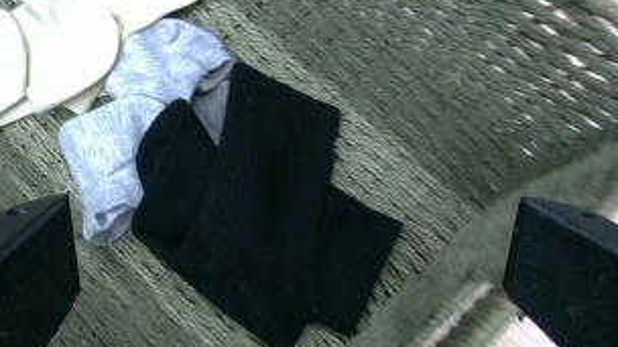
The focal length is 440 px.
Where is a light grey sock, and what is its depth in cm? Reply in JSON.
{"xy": [171, 65], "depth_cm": 24.5}
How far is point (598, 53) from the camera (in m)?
0.162
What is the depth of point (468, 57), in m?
0.219
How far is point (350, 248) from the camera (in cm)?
24.7
